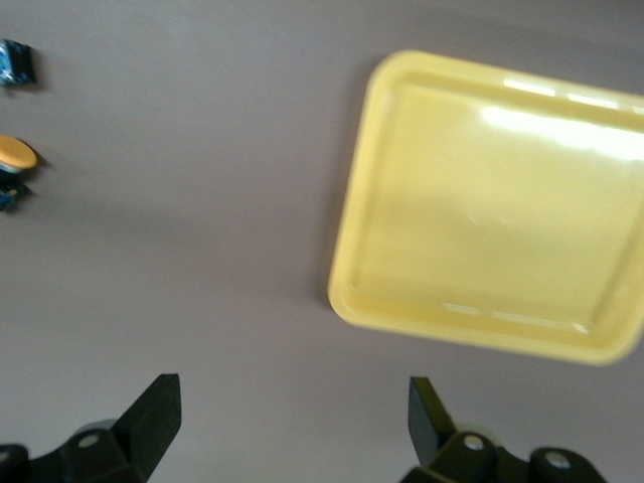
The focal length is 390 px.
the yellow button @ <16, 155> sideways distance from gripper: 0.28 m left
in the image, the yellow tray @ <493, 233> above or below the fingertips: above
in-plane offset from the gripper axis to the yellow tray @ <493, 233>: 0.19 m right, 0.04 m up
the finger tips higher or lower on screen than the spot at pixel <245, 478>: higher
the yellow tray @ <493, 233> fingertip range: 0.31 m
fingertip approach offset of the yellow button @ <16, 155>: 0.21 m
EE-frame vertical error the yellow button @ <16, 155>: 0.12 m up
